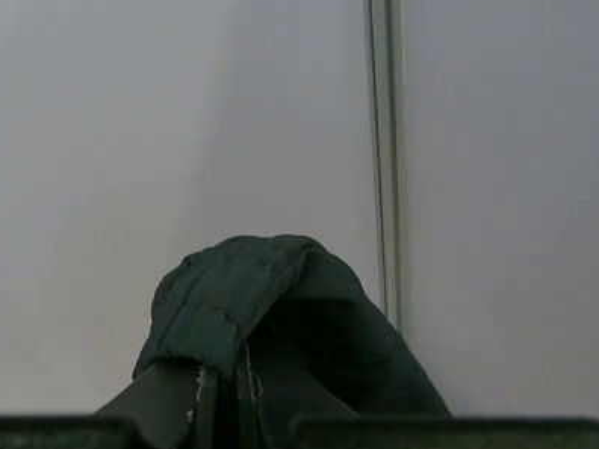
true distance point x=430, y=124 to point x=563, y=20:
22.0 centimetres
depth at point x=53, y=307:
66.9 centimetres
point x=207, y=114 distance from lens:
64.4 centimetres
